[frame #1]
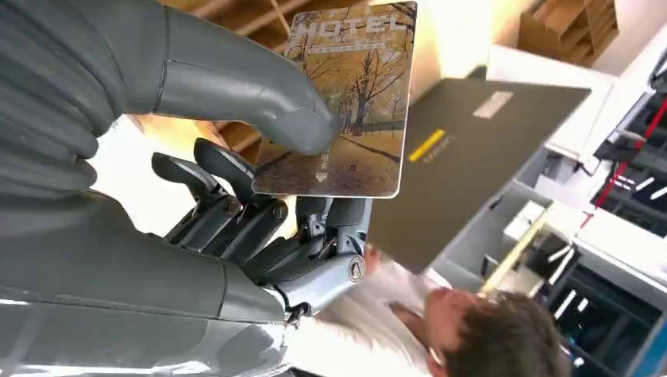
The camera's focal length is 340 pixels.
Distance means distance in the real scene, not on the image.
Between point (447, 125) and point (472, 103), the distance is 59 millimetres.
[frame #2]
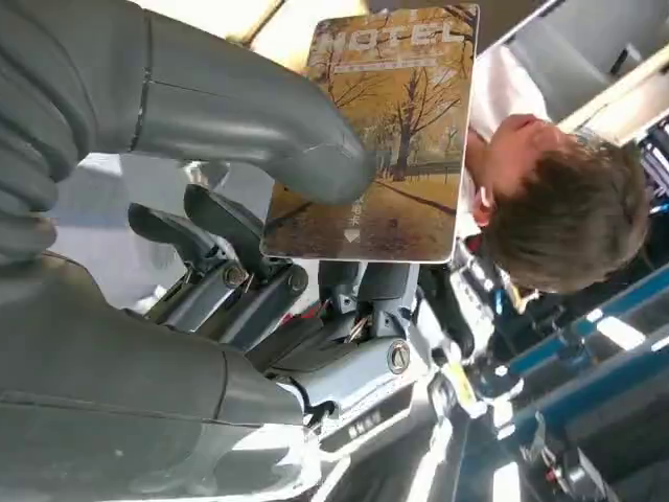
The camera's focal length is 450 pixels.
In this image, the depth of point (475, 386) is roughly 2146 millimetres.
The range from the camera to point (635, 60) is 2138 millimetres.
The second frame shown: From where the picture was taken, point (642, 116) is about 2509 millimetres away.
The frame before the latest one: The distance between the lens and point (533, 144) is 424 millimetres.
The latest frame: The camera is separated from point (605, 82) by 2214 millimetres.
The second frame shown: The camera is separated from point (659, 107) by 2466 millimetres.
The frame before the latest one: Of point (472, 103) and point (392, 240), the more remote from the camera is point (472, 103).
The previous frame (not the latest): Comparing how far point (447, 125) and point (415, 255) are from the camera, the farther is point (447, 125).
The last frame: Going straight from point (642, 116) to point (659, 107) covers 95 millimetres.
